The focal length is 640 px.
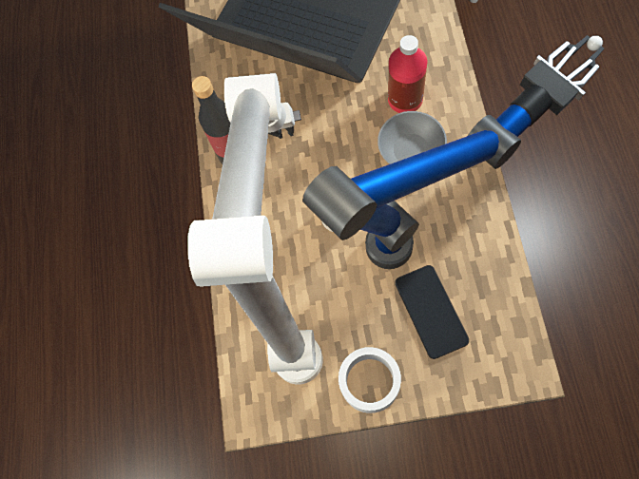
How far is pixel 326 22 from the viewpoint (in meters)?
1.29

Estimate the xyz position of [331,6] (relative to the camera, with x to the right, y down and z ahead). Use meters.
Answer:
(0.024, -0.479, 1.305)

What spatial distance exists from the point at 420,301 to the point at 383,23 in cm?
57.8

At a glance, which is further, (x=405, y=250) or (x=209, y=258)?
(x=405, y=250)

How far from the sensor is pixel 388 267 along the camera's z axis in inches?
43.31

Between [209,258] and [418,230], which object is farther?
[418,230]

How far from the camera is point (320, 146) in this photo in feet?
3.96

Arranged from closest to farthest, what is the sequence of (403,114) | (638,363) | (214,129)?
(214,129)
(403,114)
(638,363)

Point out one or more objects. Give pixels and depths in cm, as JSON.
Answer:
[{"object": "bottle", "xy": [212, 116], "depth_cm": 105.8}, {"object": "phone", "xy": [432, 312], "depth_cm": 107.2}, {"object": "laptop", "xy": [303, 27], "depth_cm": 129.3}]

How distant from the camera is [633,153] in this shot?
2077 millimetres

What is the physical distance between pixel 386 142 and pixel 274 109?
386 millimetres

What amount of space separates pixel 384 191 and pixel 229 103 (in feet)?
0.77

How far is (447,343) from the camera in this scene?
3.449 feet

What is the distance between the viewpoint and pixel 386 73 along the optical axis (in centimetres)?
125.2

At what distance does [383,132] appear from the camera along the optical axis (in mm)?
1175

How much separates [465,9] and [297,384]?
69.82 inches

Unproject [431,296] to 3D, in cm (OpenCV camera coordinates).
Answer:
(19.0, 9.8, 108.1)

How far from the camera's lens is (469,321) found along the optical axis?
1.07m
